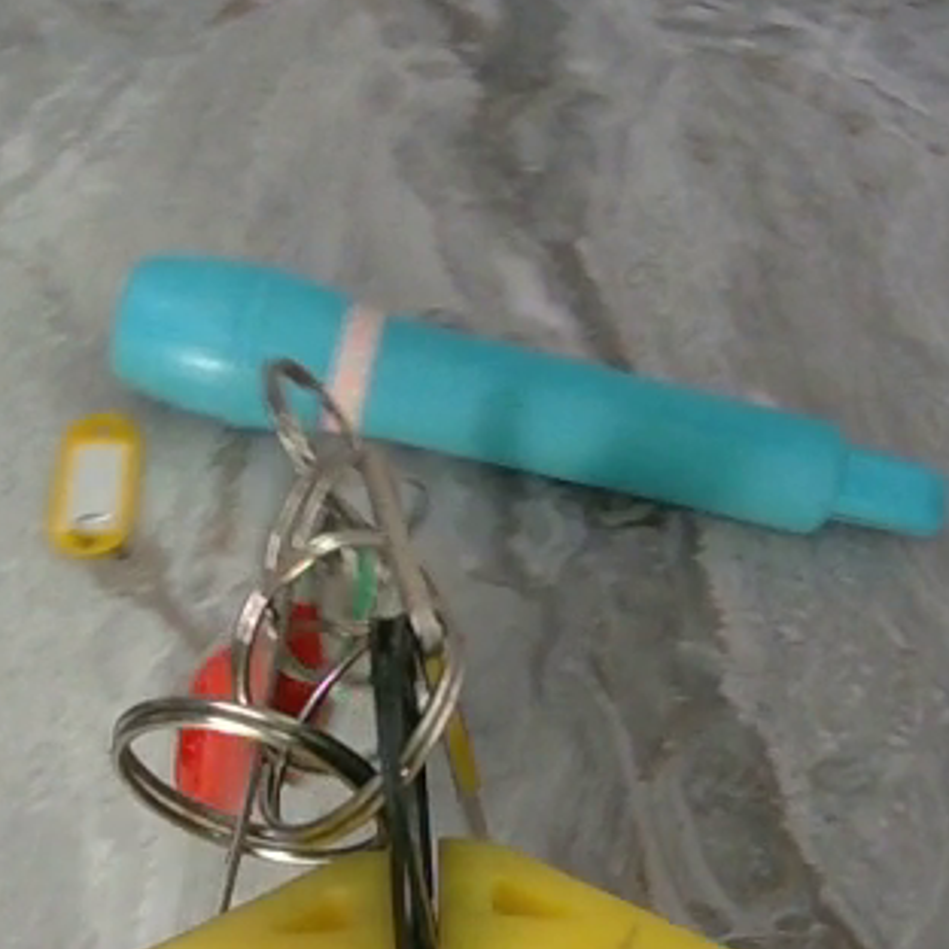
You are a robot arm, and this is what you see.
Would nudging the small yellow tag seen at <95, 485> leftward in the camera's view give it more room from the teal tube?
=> yes
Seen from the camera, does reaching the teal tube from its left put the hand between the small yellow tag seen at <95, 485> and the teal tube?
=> yes
